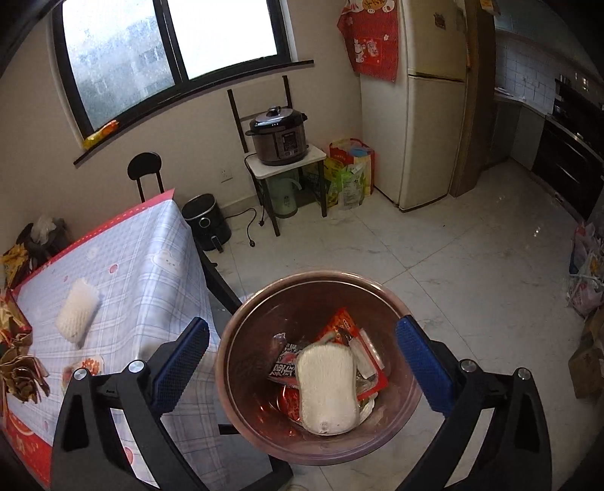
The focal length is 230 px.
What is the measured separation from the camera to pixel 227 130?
1.216 m

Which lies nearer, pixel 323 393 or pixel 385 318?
pixel 323 393

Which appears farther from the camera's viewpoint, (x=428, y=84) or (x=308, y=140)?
(x=308, y=140)

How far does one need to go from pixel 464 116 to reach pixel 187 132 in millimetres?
1682

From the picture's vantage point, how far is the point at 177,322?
27.2cm

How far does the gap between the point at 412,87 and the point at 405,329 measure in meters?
1.178

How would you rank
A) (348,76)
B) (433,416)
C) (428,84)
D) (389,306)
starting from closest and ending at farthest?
(389,306) < (433,416) < (428,84) < (348,76)

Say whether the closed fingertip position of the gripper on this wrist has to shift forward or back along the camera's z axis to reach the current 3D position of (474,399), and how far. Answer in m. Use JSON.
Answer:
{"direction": "back", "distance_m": 0.084}

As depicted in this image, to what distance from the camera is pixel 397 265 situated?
1135 millimetres

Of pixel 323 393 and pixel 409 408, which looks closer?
pixel 409 408

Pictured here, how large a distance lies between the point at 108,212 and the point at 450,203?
7.743ft

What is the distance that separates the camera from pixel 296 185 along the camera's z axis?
141.0 cm

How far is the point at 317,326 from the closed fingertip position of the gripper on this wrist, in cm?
26.3

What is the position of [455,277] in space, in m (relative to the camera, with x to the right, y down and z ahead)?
(0.811, 0.139, 1.021)

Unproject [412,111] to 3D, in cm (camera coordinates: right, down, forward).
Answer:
(55.2, -68.5, 89.7)

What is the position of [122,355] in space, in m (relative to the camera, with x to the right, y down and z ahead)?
(-0.241, 0.141, 0.222)

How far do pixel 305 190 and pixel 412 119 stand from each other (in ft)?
2.765

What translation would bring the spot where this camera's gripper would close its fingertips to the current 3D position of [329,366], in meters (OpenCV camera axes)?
(0.036, 0.112, 0.145)

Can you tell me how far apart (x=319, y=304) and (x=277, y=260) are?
945 millimetres

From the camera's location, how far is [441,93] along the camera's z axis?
2.745ft

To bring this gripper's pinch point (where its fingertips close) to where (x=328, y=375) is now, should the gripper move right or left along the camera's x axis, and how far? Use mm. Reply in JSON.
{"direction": "right", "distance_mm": 35}

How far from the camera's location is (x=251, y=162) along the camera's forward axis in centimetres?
122.4

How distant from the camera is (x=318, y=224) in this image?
142.7cm

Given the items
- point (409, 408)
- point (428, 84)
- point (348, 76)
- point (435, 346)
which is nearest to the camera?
point (435, 346)

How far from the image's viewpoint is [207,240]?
134.6 centimetres

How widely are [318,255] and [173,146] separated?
1.077 m

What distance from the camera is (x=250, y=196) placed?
5.233 ft
